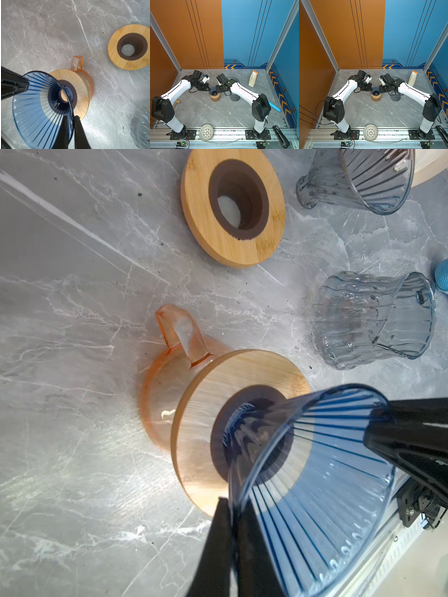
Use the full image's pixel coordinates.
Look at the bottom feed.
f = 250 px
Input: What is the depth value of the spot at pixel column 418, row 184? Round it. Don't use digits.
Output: Fifteen inches.
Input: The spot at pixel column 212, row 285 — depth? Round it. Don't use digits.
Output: Nine inches.
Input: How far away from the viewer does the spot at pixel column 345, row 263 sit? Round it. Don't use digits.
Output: Twelve inches.
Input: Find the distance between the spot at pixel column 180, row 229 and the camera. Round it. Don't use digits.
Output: Nine inches.
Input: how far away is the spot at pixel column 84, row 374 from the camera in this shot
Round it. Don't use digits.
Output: Eight inches.
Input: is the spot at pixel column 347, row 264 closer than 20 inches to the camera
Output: Yes.
